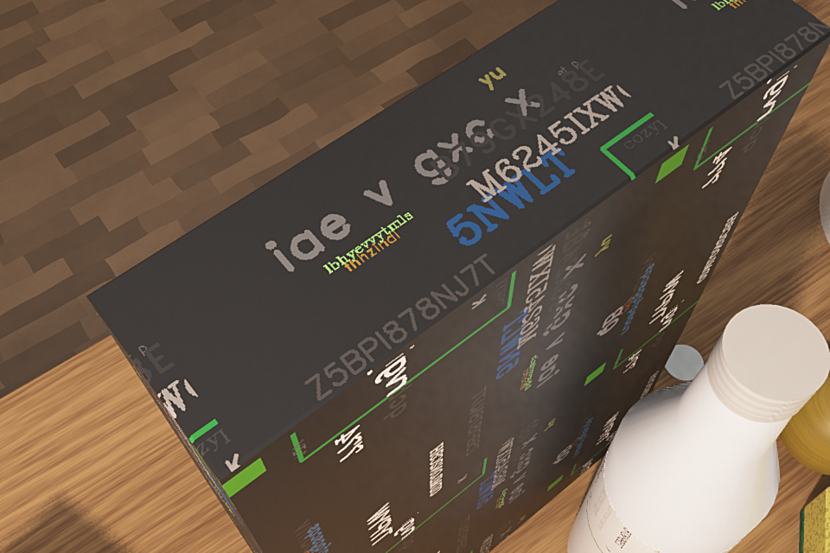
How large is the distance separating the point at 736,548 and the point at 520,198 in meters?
0.32

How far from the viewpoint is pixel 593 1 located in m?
0.25

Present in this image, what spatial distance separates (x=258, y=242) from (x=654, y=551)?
22.1 centimetres

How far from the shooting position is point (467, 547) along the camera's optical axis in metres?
0.42

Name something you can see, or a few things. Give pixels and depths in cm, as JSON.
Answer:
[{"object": "coin", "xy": [684, 363], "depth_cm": 51.8}]

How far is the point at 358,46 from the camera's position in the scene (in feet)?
4.75

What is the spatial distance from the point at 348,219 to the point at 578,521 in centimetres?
26.7

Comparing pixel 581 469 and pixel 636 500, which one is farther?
pixel 581 469

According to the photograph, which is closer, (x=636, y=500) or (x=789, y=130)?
(x=636, y=500)

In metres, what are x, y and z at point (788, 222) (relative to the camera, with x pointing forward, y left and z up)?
(0.565, -0.221, 0.032)

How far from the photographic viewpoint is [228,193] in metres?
1.31

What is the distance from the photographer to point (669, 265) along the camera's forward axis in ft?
1.00

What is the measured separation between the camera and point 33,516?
48.3 cm

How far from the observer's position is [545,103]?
0.23m

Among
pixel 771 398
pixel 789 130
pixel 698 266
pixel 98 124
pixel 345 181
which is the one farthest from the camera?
pixel 98 124

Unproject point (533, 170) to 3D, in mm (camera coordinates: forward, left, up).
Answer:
(224, -28, 25)

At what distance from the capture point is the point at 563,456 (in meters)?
0.42

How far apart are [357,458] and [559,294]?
67 millimetres
